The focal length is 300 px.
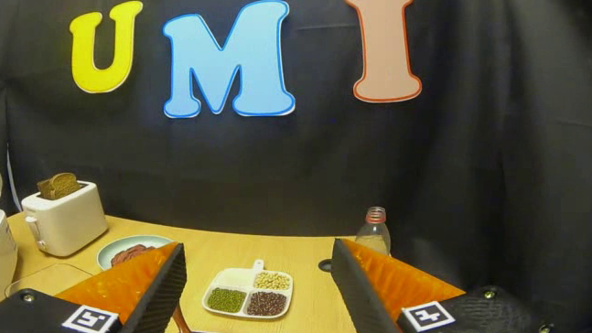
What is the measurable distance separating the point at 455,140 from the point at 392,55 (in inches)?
10.01

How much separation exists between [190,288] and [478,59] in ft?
2.693

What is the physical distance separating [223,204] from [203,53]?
1.409 ft

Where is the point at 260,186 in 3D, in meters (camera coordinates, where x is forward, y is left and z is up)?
(0.696, 0.084, -0.054)

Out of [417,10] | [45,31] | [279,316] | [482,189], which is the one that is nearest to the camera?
[279,316]

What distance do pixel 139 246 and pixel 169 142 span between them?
31.4cm

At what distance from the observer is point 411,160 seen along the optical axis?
630mm

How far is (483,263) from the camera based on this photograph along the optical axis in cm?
65.6

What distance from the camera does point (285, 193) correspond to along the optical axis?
69.2 cm

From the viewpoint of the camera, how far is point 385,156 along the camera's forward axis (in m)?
0.636

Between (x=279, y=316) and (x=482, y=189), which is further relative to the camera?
(x=482, y=189)

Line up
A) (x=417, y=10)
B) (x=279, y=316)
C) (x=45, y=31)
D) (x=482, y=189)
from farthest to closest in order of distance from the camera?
1. (x=45, y=31)
2. (x=482, y=189)
3. (x=417, y=10)
4. (x=279, y=316)

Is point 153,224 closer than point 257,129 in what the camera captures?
No

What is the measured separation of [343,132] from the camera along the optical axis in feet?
2.070

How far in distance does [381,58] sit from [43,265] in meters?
0.946

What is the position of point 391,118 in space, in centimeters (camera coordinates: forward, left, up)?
(60.7, -20.9, 11.1)

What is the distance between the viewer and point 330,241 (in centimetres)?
70.5

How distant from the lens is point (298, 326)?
1.410ft

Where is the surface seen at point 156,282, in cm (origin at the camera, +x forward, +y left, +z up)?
(10.5, 5.5, -5.8)

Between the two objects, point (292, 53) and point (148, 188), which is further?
point (148, 188)

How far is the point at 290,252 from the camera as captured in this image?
0.658m

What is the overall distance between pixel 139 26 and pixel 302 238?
0.782 metres

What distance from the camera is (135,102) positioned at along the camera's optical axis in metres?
0.692
